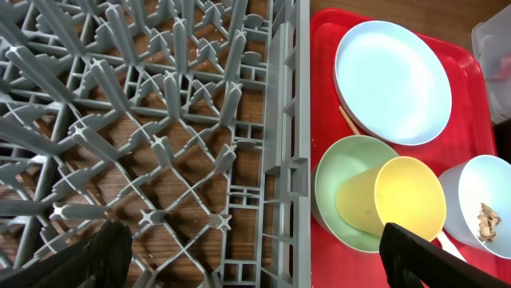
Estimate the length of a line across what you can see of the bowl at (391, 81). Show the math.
Actual size ≈ 18.0 cm
Edge pixels: (344, 36), (440, 133)
Apparent size = √((440 − 344)² + (133 − 36)²) = 136 px
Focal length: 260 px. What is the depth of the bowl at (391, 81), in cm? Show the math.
Depth = focal length × actual size ÷ apparent size = 260 × 18.0 ÷ 136 = 34.4 cm
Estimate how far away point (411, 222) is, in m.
0.25
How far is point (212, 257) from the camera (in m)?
0.26
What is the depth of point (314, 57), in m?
0.35
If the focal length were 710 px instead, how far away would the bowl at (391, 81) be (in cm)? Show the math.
Depth = focal length × actual size ÷ apparent size = 710 × 18.0 ÷ 136 = 94.0 cm
